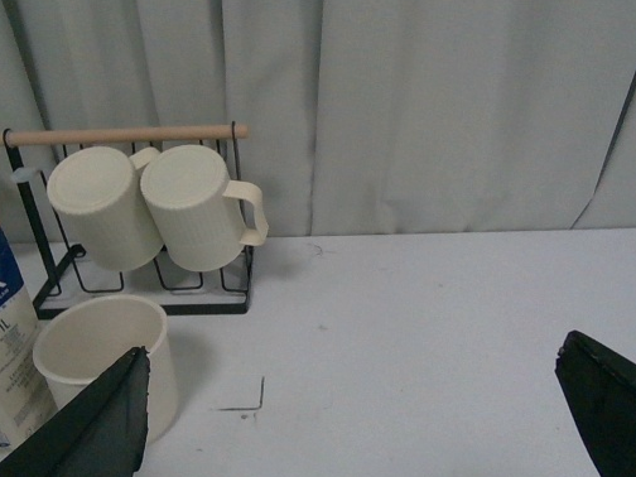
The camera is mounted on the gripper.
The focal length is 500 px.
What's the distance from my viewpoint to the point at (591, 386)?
Depth: 9.2 centimetres.
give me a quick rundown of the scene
A white tabletop with a pale grey fabric backdrop behind it, and dark gripper fingers showing at the lower left and right. Cream-colored drinkware and a black wire rack with a wooden bar are grouped on the left, next to a partly visible blue and white package. The right side of the table is mostly clear.
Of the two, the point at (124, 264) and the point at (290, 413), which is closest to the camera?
The point at (290, 413) is the nearer one.
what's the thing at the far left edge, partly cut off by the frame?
It's a white and blue package or carton with printed text on it, only partly in view.
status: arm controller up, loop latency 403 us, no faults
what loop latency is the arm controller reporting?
The arm controller is reporting a loop latency of 403 us.
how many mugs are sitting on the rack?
There are two mugs on the rack.
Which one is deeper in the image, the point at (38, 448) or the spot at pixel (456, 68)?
That's the spot at pixel (456, 68).
